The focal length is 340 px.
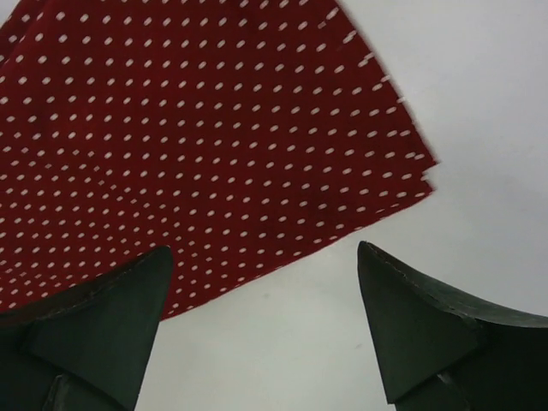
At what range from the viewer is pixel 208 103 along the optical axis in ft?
0.734

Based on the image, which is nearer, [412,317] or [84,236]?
[412,317]

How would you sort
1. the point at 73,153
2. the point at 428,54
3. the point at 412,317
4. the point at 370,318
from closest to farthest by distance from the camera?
the point at 412,317, the point at 370,318, the point at 428,54, the point at 73,153

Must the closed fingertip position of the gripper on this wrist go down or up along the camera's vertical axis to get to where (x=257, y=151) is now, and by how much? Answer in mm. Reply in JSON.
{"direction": "up", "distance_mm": 58}

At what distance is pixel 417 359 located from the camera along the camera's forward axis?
8.7 centimetres

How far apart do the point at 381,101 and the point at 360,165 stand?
4.2 cm

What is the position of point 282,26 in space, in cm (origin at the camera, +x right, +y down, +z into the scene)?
(0.4, -11.0, 20.3)

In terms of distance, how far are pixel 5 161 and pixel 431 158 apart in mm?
303

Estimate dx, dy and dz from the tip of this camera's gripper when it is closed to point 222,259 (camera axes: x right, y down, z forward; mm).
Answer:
(-36, 20, 112)

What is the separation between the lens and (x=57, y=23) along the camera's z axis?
0.697ft

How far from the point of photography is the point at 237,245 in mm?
255

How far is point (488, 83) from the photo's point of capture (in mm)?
204

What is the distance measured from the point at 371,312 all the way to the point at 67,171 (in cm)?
23.5

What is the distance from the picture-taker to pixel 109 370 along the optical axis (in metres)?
0.093

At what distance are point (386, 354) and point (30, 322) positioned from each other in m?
0.100

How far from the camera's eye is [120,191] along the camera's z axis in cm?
25.2

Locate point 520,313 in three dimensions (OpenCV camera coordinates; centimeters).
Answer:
(5.4, 2.3, 7.4)

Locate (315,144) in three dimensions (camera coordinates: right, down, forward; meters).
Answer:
(0.027, -0.042, 0.226)

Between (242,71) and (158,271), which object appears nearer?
(158,271)

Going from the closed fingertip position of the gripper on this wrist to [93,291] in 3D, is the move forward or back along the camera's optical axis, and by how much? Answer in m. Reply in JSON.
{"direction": "back", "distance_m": 0.057}

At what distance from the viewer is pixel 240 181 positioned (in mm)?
239

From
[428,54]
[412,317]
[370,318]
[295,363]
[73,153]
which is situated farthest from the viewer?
[295,363]

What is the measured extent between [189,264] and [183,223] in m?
0.034

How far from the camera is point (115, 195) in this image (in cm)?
25.4

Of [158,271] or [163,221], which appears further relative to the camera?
[163,221]

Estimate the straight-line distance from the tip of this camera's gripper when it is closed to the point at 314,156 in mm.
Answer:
101

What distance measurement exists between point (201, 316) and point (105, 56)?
21.2cm
